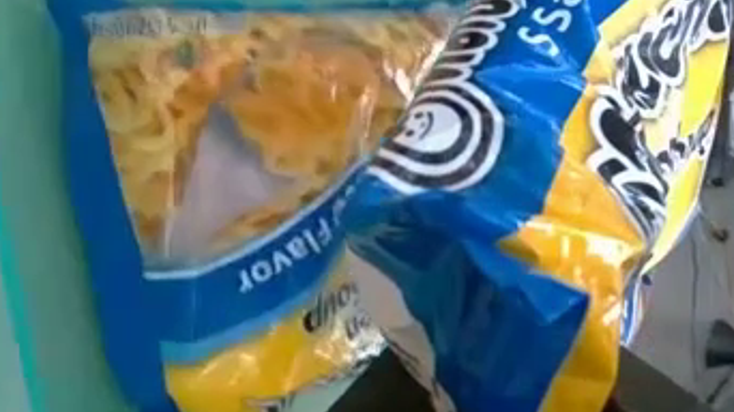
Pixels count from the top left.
the surface at x=593, y=239 depth value - 3.0 inches
range the surface at x=617, y=101 to the surface at x=659, y=95 - 0.4 inches
the surface at x=662, y=151 depth value - 3.5 inches
